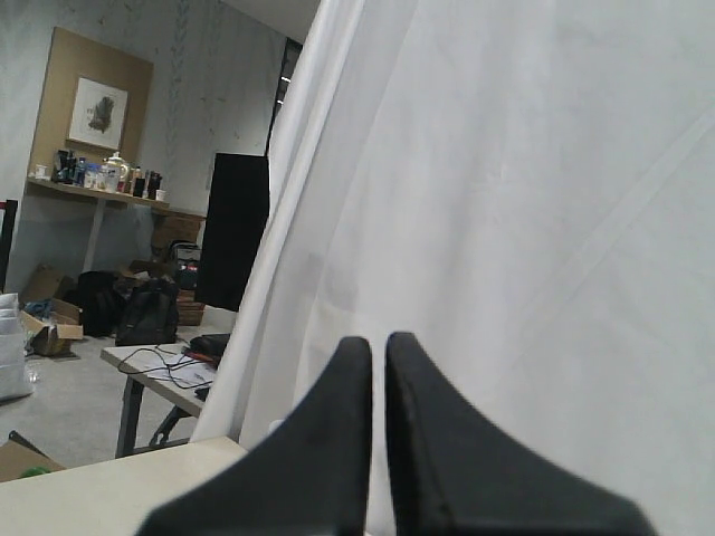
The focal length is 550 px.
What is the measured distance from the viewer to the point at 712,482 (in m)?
0.547

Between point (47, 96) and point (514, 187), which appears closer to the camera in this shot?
point (514, 187)

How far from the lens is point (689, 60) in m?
0.598

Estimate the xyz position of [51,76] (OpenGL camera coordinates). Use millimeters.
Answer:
(-2598, 1447, -4749)

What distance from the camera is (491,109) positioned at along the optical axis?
2.387ft

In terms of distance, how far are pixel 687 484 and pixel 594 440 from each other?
0.094 m

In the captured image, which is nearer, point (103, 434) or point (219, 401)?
point (219, 401)

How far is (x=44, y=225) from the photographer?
16.149ft

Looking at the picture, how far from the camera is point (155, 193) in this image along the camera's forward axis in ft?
17.568

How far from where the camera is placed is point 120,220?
537.4cm

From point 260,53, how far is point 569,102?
5.793 meters

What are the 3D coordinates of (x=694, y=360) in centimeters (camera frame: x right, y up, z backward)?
(34.7, -11.8, -57.1)

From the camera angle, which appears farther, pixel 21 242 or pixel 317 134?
pixel 21 242

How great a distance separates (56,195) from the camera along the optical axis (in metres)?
4.942

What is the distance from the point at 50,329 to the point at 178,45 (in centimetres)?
298.8

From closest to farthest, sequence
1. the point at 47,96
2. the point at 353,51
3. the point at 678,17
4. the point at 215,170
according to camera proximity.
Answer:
the point at 678,17 < the point at 353,51 < the point at 215,170 < the point at 47,96

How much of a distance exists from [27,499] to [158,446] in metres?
0.831

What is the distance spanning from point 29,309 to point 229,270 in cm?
346.0

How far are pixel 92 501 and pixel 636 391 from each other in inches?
27.13

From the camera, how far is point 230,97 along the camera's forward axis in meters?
5.845

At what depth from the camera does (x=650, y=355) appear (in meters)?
0.595

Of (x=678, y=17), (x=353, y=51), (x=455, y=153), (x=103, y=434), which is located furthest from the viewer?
(x=103, y=434)

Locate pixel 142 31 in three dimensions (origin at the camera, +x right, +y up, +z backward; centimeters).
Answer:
(-198.3, 198.6, -515.4)
